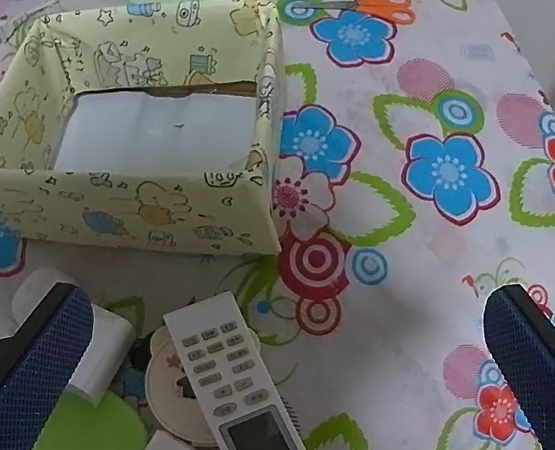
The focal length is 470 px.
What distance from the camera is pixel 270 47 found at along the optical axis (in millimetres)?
285

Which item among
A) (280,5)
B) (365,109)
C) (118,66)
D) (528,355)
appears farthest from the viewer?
(280,5)

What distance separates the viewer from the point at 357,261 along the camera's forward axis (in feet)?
1.06

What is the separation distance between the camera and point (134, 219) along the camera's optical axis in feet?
0.91

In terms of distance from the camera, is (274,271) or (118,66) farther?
(118,66)

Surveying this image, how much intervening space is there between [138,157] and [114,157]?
0.070 ft

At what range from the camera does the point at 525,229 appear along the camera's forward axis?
1.071 feet

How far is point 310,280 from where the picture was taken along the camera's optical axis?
1.044 ft

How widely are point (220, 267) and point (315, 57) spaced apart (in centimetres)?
21.6

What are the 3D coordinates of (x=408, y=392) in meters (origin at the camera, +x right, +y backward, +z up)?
(0.081, -0.280, -0.109)

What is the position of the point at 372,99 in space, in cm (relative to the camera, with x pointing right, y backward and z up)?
(8.1, -38.7, 10.6)

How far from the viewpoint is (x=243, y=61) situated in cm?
34.8

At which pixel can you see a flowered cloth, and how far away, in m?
(453, 243), 0.324 m

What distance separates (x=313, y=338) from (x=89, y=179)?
6.60 inches

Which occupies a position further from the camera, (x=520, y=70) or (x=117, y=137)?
(x=520, y=70)

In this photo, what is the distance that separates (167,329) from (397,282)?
0.506 ft

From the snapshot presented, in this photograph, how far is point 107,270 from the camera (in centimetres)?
32.5

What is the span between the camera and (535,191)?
34.1cm
